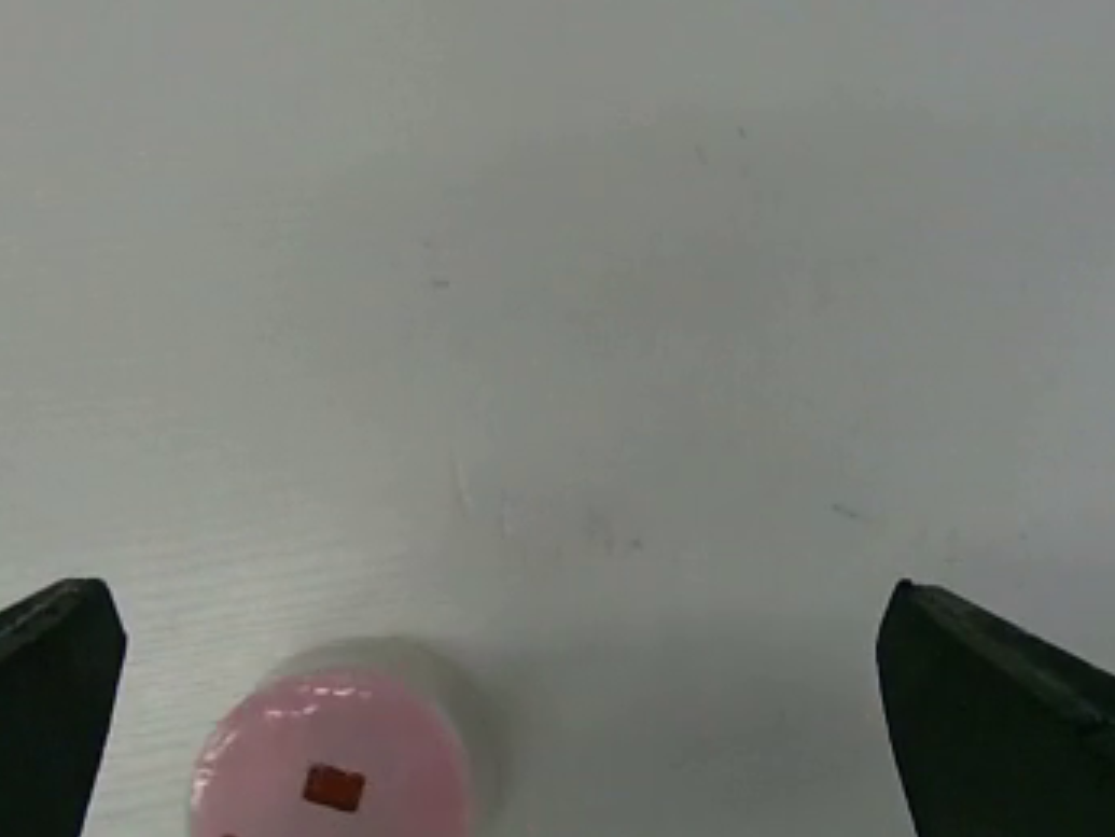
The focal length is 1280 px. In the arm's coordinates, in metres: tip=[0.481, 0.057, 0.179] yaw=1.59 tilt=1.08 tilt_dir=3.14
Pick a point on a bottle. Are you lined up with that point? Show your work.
Bottle: pixel (331, 793)
Where the gripper would land, going straight down: (470, 667)
Error right in the image ≈ -0.024 m
Error up in the image ≈ -0.025 m
Image right, in the arm's axes = (cos(yaw), sin(yaw)) = (cos(1.59), sin(1.59)) = (-0.019, 1.000)
Image up, in the arm's axes = (-sin(yaw), cos(yaw)) = (-1.000, -0.019)
Move = error right * image right + error up * image up = -0.024 * (-0.019, 1.000) + (-0.025) * (-1.000, -0.019) = (0.025, -0.024) m
New position = tip + move = (0.481, 0.057) + (0.025, -0.024) = (0.506, 0.033) m
Length of the move = sqrt(0.025^2 + (-0.024)^2) = 0.035 m
Lined up (within 0.02 m)? 0.035 >= 0.02, so no
